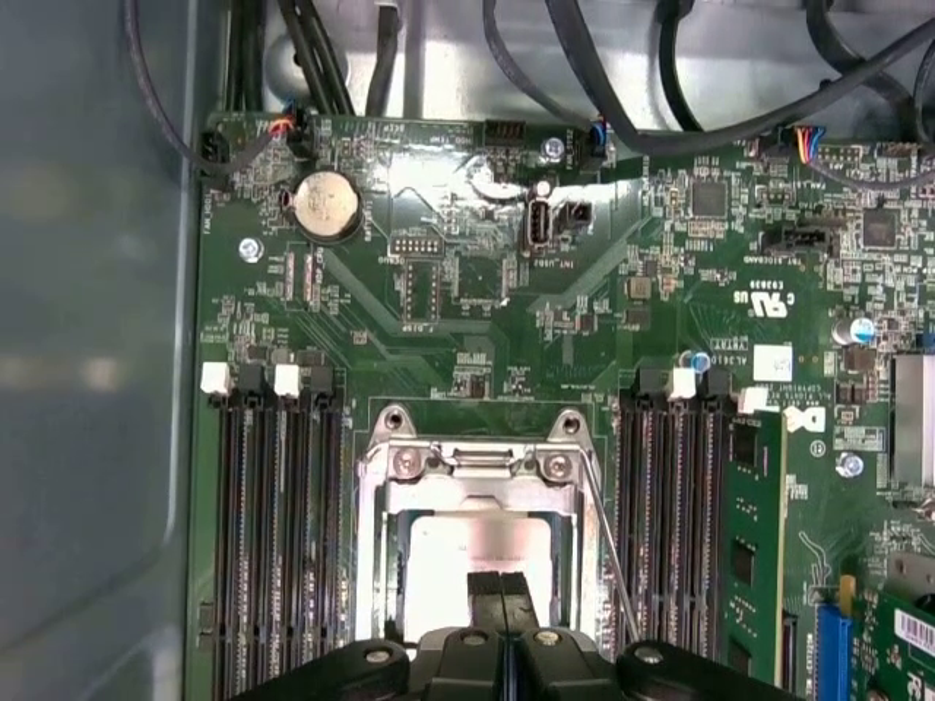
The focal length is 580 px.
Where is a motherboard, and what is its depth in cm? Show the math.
Pixel: (462, 317)
Edges: (195, 408), (922, 408)
Span in the image = 922 - 195 = 727 px
Real span ≈ 22.6 cm
Distance from the camera = focal length · real span / span in the image = 580 · 22.6 / 727 = 18.0 cm
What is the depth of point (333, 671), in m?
0.10
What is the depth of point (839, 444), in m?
0.19
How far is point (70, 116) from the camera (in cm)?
12.2
